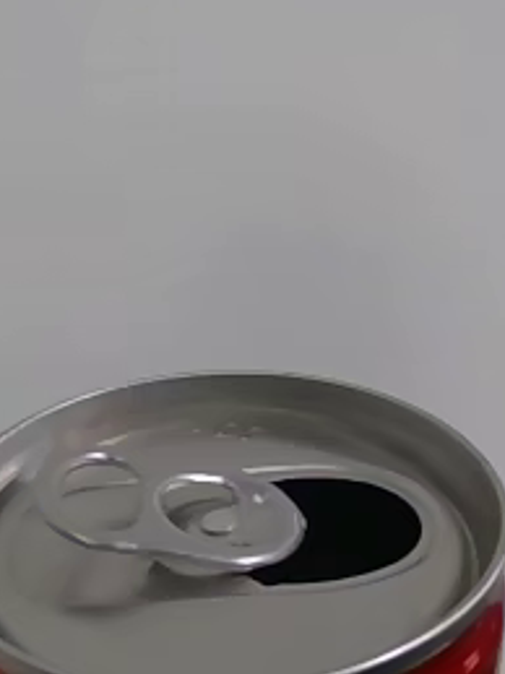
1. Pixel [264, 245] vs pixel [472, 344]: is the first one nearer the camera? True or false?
true
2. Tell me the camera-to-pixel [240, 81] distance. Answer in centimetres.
Estimated at 39.6 centimetres.
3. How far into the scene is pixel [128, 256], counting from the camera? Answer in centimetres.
Its depth is about 38.7 centimetres.
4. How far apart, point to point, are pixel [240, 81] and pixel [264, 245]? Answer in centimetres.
Approximately 6.7 centimetres.
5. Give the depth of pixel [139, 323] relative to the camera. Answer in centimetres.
Estimated at 39.8 centimetres.
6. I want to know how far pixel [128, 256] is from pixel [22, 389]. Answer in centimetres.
Roughly 6.3 centimetres.
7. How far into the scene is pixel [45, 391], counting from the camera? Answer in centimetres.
38.1 centimetres from the camera.
